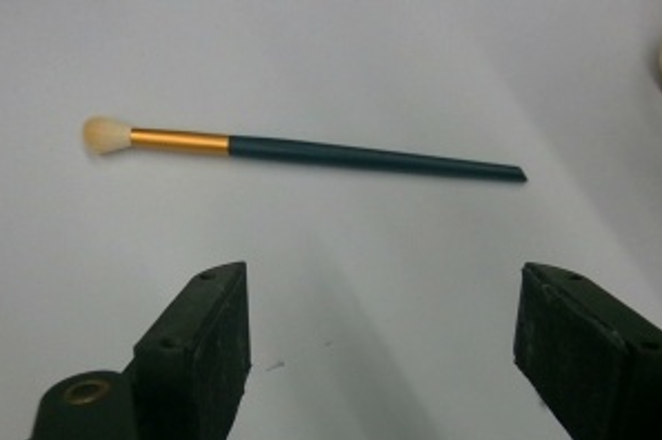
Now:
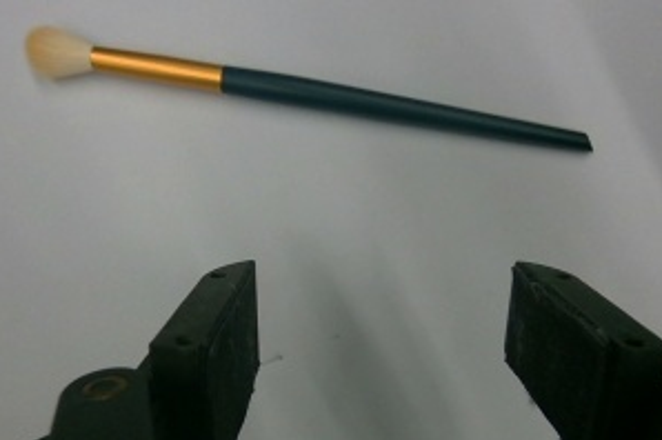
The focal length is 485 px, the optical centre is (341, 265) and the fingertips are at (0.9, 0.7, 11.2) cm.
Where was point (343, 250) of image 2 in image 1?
[330, 269]
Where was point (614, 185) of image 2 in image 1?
[548, 206]
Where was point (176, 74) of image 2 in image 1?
[194, 144]
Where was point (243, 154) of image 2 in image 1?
[246, 201]
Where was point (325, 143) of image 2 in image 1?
[311, 188]
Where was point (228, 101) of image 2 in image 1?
[234, 162]
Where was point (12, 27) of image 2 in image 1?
[72, 117]
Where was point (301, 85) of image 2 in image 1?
[290, 145]
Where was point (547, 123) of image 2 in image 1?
[486, 160]
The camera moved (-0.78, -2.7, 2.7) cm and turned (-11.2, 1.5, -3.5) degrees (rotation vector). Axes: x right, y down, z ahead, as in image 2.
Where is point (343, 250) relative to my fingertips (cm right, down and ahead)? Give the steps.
In image 1: (330, 269)
Lens distortion: small
With the camera's turn undone = (330, 269) rotated by (11.2, -1.5, 3.5) degrees = (320, 172)
Disparity in y = 172 - 250 = -78 px
Pixels from centre = 172 - 265 = -93 px
Depth = (focal length * move down - pixels from centre * move ahead) / disparity = (485 * (-2.7) - (-93) * 2.7) / (-78) = (-1309.5 - (-251.1)) / (-78) = -1058.4 / (-78) = 13.6 cm
Right of the camera = (x - centre x) * depth / focal length = (343 - 341) * 13.6 / 485 = 0.1 cm
Down from the camera = (y - centre y) * depth / focal length = (250 - 265) * 13.6 / 485 = -0.4 cm
Offset = (right, down, depth) - fingertips = (0.1, -0.4, 13.6) - (0.9, 0.7, 11.2) = (-0.8, -1.1, 2.4) cm
Is that point where the fingertips would close? no
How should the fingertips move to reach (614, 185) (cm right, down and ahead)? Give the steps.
In image 1: (548, 206)
Lens distortion: small
With the camera's turn undone = (548, 206) rotated by (11.2, -1.5, 3.5) degrees = (548, 121)
Disparity in x = 548 - 614 = -66 px
Pixels from centre = 548 - 341 = 207 px
Depth = (focal length * move right - pixels from centre * move ahead) / disparity = (485 * (-0.78) - 207 * 2.7) / (-66) = (-378.3 - 558.9) / (-66) = -937.2 / (-66) = 14.2 cm
Right of the camera = (x - centre x) * depth / focal length = (614 - 341) * 14.2 / 485 = 8.0 cm
Down from the camera = (y - centre y) * depth / focal length = (185 - 265) * 14.2 / 485 = -2.3 cm
Offset = (right, down, depth) - fingertips = (8.0, -2.3, 14.2) - (0.9, 0.7, 11.2) = (7.1, -3.0, 3.0) cm
Is that point where the fingertips would close? no
